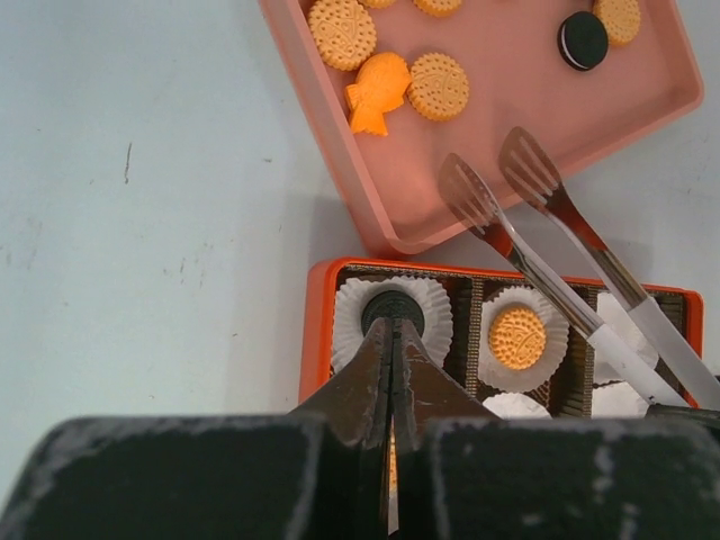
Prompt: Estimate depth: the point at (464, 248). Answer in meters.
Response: 0.376 meters

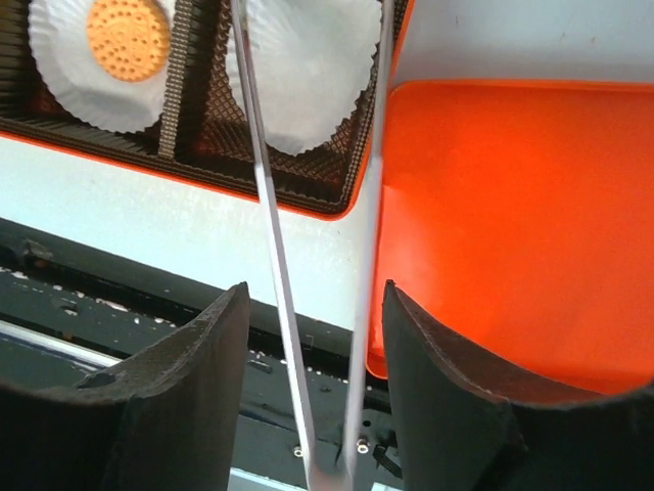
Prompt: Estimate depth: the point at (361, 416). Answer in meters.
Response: 0.340 meters

